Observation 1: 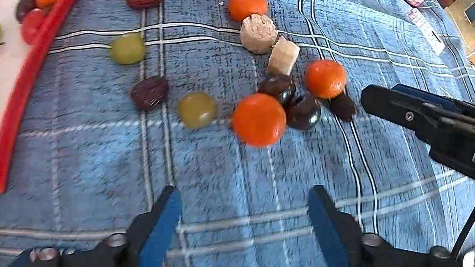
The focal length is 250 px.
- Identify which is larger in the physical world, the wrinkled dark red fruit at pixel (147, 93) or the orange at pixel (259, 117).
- the orange
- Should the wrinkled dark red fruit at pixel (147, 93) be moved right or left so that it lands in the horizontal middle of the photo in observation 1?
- right
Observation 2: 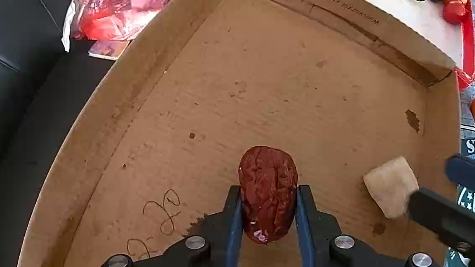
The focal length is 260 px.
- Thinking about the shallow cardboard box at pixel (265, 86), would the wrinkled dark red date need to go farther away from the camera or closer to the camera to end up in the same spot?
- farther
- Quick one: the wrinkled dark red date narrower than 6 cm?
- yes
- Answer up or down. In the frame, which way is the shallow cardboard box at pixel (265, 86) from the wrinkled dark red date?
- up
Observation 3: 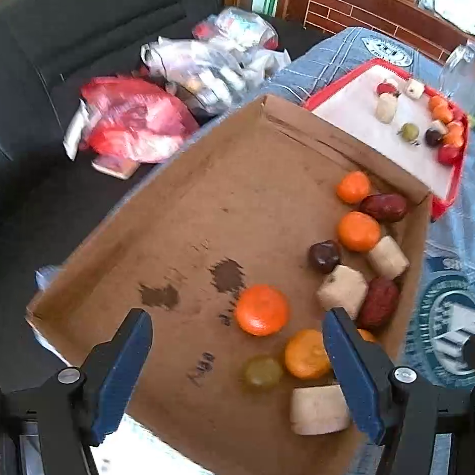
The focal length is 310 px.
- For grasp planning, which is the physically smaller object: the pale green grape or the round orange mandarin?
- the pale green grape
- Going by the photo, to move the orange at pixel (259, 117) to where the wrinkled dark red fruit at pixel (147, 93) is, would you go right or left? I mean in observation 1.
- left
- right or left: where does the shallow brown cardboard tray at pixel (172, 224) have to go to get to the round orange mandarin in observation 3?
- right
